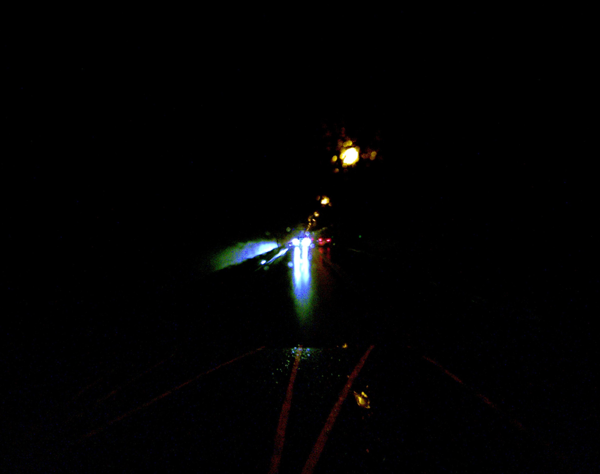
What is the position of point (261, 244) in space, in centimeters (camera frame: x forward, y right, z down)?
(1777, -333, 47)

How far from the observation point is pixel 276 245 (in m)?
27.0

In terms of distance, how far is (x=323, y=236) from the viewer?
32179mm

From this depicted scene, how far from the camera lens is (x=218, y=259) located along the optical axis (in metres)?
8.72

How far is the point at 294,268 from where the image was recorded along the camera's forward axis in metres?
11.1

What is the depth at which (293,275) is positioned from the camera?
9251 mm

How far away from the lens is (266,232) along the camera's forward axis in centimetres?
2056

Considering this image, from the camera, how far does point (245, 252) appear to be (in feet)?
42.3

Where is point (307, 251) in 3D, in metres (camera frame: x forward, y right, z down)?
(23.68, 0.68, 1.34)

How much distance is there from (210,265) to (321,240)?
980 inches

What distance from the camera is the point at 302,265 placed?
12.1 m

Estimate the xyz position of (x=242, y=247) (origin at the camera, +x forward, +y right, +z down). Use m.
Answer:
(12.37, -3.46, 0.46)

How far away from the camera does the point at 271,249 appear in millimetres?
22114

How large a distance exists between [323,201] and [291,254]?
19.1 feet
